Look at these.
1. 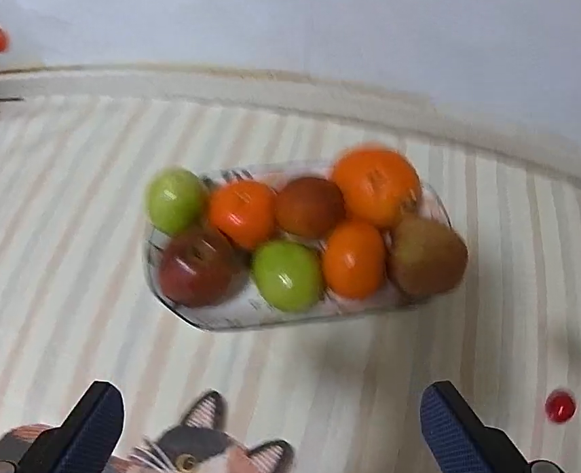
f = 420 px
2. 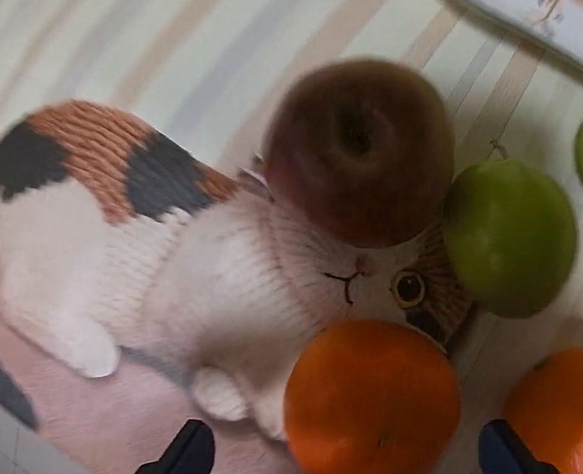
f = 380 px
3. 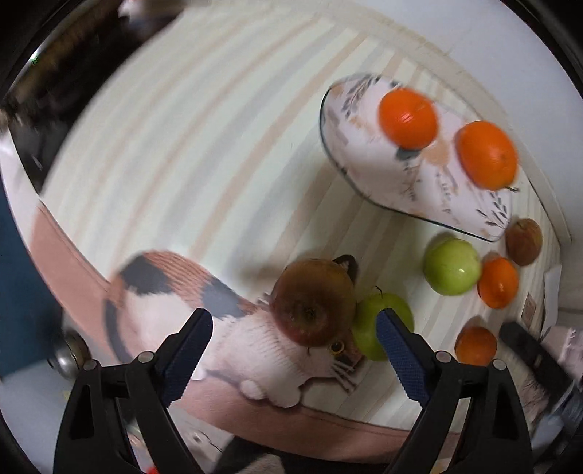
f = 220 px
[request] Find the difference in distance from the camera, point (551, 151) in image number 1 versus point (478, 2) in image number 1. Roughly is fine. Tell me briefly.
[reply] 4 in farther.
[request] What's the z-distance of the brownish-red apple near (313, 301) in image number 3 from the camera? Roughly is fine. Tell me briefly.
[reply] Roughly 5 in.
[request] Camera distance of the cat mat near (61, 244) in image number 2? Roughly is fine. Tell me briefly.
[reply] Maybe 5 in.
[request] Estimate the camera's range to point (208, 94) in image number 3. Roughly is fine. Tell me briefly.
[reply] It's about 8 in away.
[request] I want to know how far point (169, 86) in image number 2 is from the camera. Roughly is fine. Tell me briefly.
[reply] 5 in from the camera.
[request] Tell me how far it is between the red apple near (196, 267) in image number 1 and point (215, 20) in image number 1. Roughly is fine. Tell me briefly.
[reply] Estimated: 11 in.
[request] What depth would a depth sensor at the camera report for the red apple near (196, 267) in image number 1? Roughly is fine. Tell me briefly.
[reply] It's roughly 12 in from the lens.
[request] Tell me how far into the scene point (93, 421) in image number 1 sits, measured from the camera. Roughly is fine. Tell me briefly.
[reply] Approximately 3 in.
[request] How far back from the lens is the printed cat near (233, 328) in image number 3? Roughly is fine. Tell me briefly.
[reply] Somewhere near 7 in.
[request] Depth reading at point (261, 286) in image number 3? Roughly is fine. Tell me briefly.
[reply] The camera is 7 in from point (261, 286) in image number 3.
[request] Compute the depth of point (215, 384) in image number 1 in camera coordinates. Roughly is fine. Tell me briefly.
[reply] Roughly 12 in.
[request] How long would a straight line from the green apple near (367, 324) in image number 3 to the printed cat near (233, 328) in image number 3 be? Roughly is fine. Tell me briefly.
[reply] Around 4 in, point to point.
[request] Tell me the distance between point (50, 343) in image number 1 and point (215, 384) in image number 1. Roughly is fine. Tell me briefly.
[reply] About 6 in apart.
